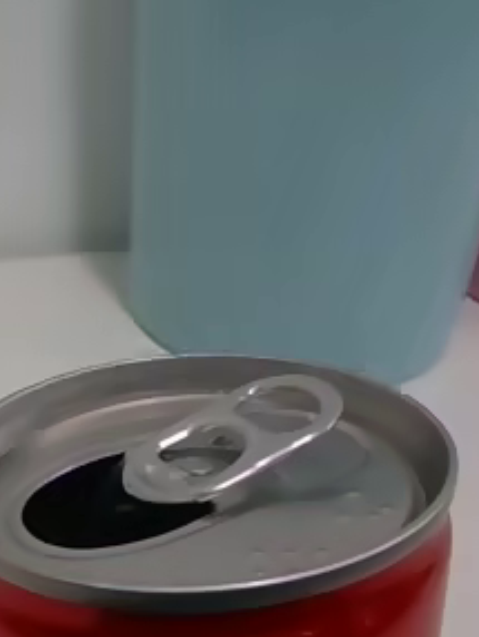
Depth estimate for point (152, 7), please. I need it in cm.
The camera is 31.1 cm from point (152, 7).
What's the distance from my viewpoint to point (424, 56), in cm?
Point (424, 56) sits about 28.5 cm away.
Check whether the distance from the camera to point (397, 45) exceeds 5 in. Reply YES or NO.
YES
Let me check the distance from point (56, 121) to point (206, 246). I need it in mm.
120 mm
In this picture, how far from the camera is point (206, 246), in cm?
The camera is 32.8 cm from point (206, 246).
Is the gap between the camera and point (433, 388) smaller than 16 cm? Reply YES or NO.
NO
